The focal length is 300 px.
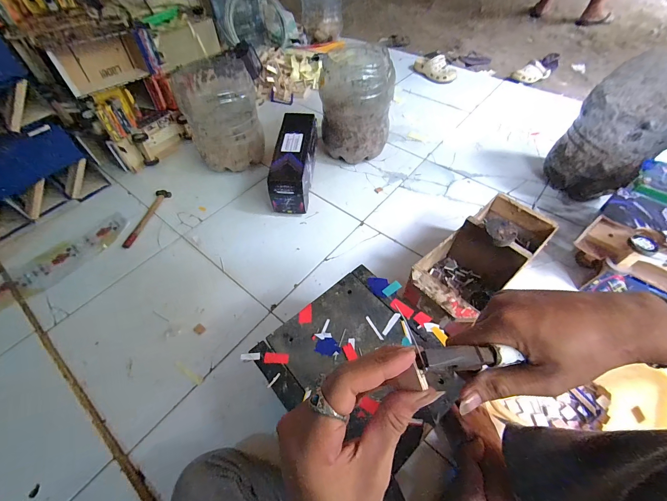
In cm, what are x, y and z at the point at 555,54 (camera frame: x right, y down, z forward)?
(122.7, -108.7, 165.7)

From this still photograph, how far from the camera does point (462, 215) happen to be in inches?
37.25

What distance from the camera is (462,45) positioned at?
6.225ft

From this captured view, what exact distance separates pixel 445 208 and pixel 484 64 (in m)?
1.283

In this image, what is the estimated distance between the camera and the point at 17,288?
78.1 centimetres

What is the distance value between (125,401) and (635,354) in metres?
0.813

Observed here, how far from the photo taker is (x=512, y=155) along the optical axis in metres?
1.107

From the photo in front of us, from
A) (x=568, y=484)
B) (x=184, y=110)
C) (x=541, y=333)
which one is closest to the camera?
(x=541, y=333)

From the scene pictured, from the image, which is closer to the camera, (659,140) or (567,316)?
(567,316)

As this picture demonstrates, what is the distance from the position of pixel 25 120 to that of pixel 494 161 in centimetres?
148.2

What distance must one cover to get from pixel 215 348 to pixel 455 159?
1017 mm

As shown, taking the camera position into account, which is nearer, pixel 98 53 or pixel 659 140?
pixel 659 140

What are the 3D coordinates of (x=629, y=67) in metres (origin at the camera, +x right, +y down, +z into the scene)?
(0.809, -0.501, 0.819)

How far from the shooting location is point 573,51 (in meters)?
1.698

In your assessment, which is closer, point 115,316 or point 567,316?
point 567,316

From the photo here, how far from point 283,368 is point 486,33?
8.212 feet

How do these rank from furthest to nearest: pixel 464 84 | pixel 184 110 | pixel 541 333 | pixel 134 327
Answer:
pixel 464 84, pixel 184 110, pixel 134 327, pixel 541 333

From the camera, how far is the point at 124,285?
0.818 m

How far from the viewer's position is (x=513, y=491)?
0.461 meters

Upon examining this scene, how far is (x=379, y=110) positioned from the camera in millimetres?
939

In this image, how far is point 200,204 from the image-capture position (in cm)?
97.8

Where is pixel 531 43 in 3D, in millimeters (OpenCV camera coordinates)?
(1184, -1240, 1792)

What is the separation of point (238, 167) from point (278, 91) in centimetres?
51.6
